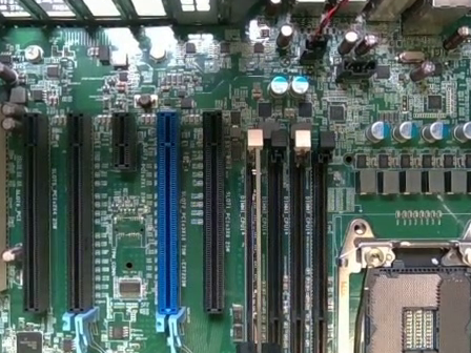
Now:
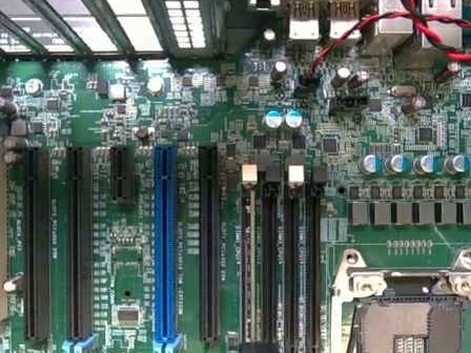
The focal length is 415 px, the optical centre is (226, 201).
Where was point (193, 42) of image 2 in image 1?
[198, 5]
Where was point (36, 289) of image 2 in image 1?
[35, 260]
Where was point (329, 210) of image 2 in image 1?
[336, 179]
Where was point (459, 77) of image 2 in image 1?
[469, 43]
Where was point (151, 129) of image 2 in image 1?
[154, 97]
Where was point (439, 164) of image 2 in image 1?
[449, 132]
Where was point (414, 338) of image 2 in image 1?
[424, 311]
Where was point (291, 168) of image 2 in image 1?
[298, 133]
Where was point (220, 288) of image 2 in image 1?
[224, 259]
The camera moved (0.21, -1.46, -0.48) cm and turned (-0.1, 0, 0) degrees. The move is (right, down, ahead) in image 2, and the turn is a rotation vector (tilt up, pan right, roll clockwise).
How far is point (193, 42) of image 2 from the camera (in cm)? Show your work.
Match in image 1: (198, 5)
Lens distortion: small
Corrected for the turn = (198, 5) rotated by (0.1, 0, 0) degrees = (198, 4)
Parallax in y = 4 − 42 = -38 px
Pixels from centre = 4 − 201 = -197 px
Depth = (focal length × move down − pixels from centre × move ahead) / parallax = (415 × (-1.46) − (-197) × (-0.48)) / (-38) = (-605.9 − 94.56) / (-38) = -700.46 / (-38) = 18.4 cm
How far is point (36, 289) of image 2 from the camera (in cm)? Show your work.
Match in image 1: (35, 260)
Lens distortion: small
Corrected for the turn = (35, 260) rotated by (0.1, 0, 0) degrees = (35, 259)
Parallax in y = 259 − 289 = -30 px
Pixels from centre = 259 − 201 = 58 px
Depth = (focal length × move down − pixels from centre × move ahead) / parallax = (415 × (-1.46) − 58 × (-0.48)) / (-30) = (-605.9 − (-27.84)) / (-30) = -578.06 / (-30) = 19.3 cm
